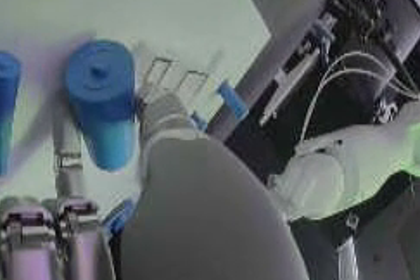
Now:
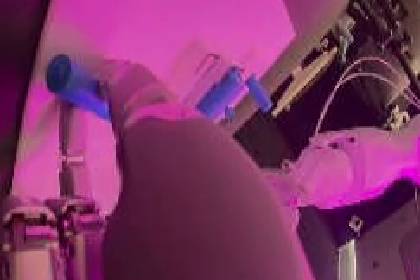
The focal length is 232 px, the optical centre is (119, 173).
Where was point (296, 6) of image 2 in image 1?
[266, 3]
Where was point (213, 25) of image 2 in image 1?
[160, 29]
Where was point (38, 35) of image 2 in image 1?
out of view
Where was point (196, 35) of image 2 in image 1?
[139, 43]
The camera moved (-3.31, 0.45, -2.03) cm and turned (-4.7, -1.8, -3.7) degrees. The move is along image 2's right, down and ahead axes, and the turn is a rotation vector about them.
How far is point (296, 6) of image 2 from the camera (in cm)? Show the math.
Match in image 1: (266, 3)
Lens distortion: too large to triangulate
Depth ≈ 21.0 cm
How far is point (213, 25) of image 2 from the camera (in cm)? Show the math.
Match in image 1: (160, 29)
Lens distortion: too large to triangulate
Depth ≈ 14.9 cm
